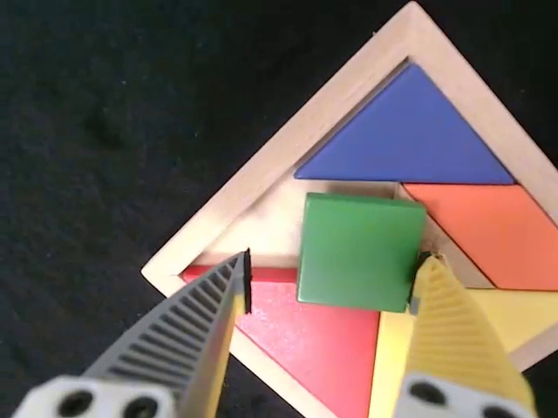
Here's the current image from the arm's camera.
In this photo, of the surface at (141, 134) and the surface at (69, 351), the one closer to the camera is the surface at (141, 134).
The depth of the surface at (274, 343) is 144 mm.
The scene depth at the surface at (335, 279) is 123 mm.
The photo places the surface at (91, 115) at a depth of 126 mm.
